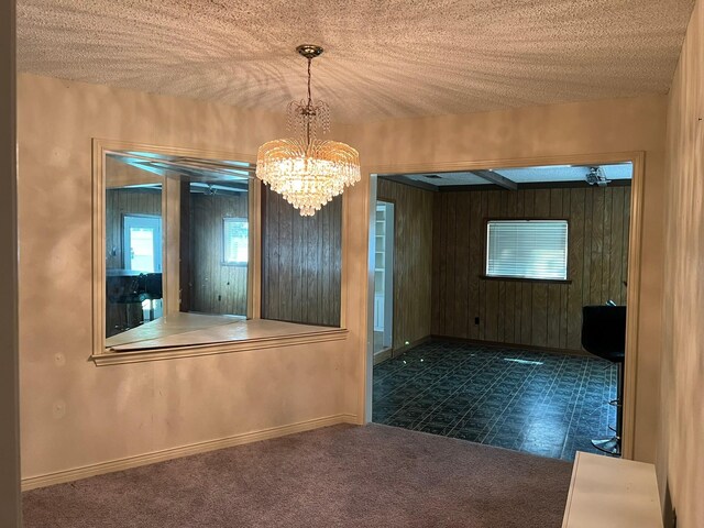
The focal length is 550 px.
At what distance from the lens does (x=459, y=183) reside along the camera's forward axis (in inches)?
321

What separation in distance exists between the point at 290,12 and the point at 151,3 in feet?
1.82

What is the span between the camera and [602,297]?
768 cm

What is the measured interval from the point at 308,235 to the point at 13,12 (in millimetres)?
4689

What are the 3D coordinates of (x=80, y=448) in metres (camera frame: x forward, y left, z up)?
(3.40, 1.68, -1.14)

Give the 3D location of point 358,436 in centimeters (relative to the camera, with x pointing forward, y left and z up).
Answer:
(420, -5, -132)

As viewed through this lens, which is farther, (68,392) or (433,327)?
(433,327)

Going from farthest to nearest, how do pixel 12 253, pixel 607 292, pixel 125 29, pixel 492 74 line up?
pixel 607 292, pixel 492 74, pixel 125 29, pixel 12 253

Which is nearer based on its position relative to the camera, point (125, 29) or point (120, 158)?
point (125, 29)

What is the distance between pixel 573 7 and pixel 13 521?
240 cm

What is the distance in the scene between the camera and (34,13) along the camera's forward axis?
2.27 metres

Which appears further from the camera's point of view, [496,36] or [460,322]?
[460,322]

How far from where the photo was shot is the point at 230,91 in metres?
3.52

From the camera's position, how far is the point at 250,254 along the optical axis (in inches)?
180

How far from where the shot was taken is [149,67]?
9.93 feet

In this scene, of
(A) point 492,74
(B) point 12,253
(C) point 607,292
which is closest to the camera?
(B) point 12,253

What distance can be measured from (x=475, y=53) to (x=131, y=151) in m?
2.20

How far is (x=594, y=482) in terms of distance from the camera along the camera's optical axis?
2.36 metres

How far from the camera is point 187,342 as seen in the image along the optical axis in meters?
3.82

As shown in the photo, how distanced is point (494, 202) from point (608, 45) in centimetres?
585

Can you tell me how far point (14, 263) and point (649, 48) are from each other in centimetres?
291

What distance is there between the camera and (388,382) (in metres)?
6.06

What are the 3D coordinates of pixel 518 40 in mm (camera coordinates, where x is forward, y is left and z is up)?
(2516, -766, 1029)
